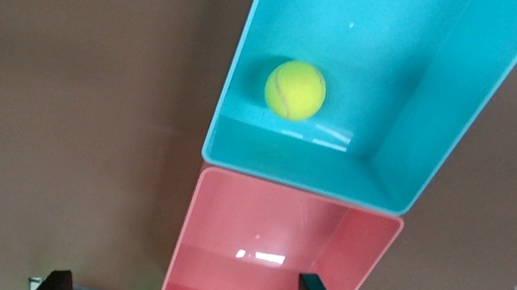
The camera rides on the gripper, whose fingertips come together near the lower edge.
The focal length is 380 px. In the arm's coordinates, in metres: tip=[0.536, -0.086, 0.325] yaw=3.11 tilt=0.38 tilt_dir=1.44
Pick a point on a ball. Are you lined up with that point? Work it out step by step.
Ball: at (295, 90)
Going straight down, the gripper lands at: (213, 62)
Offset right in the image ≈ 0.088 m
Offset up in the image ≈ -0.012 m
Image right, in the arm's axes = (cos(yaw), sin(yaw)) = (cos(3.11), sin(3.11)) = (-1.000, 0.032)
Image up, in the arm's axes = (-sin(yaw), cos(yaw)) = (-0.032, -1.000)
Move = offset right × image right + offset up × image up = 0.088 × (-1.000, 0.032) + (-0.012) × (-0.032, -1.000) = (-0.088, 0.015) m
New position = tip + move = (0.536, -0.086) + (-0.088, 0.015) = (0.448, -0.071) m
Length of the move = √((-0.088)² + 0.015²) = 0.089 m
Lined up (within 0.02 m)? 0.089 ≥ 0.02, so no
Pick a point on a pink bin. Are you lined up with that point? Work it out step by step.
Pink bin: at (222, 244)
Going straight down, the gripper lands at: (213, 62)
Offset right in the image ≈ 0.012 m
Offset up in the image ≈ -0.288 m
Image right, in the arm's axes = (cos(yaw), sin(yaw)) = (cos(3.11), sin(3.11)) = (-1.000, 0.032)
Image up, in the arm's axes = (-sin(yaw), cos(yaw)) = (-0.032, -1.000)
Move = offset right × image right + offset up × image up = 0.012 × (-1.000, 0.032) + (-0.288) × (-0.032, -1.000) = (-0.003, 0.288) m
New position = tip + move = (0.536, -0.086) + (-0.003, 0.288) = (0.533, 0.202) m
Length of the move = √((-0.003)² + 0.288²) = 0.288 m
Lined up (within 0.02 m)? 0.288 ≥ 0.02, so no
